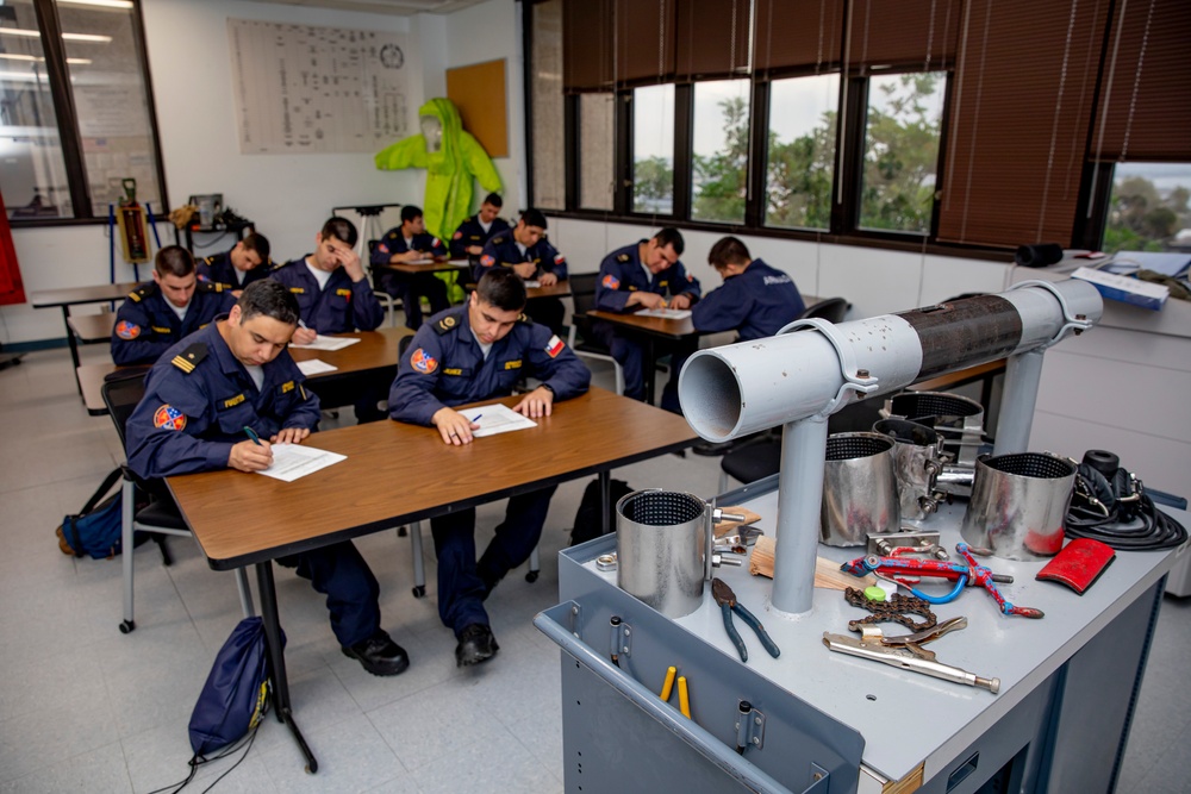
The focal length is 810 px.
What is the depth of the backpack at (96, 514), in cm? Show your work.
Endpoints: (111, 471), (111, 557)
Actual span ≈ 32.8 cm
Span in the image = 557 - 471 = 86 px
Depth = focal length · actual span / span in the image = 810 · 32.8 / 86 = 308.9 cm
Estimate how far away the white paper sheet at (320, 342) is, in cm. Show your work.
Endpoints: (294, 337), (358, 342)
Actual span ≈ 29.0 cm
Span in the image = √((358 - 294)² + (342 - 337)²) = 64 px
Depth = focal length · actual span / span in the image = 810 · 29.0 / 64 = 367.0 cm
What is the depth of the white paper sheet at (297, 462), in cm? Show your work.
Endpoints: (271, 445), (340, 461)
Actual span ≈ 19.6 cm
Span in the image = √((340 - 271)² + (461 - 445)²) = 71 px
Depth = focal length · actual span / span in the image = 810 · 19.6 / 71 = 223.6 cm
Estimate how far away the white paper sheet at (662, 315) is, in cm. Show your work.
Endpoints: (635, 311), (691, 315)
Actual span ≈ 31.2 cm
Span in the image = √((691 - 635)² + (315 - 311)²) = 56 px
Depth = focal length · actual span / span in the image = 810 · 31.2 / 56 = 451.3 cm
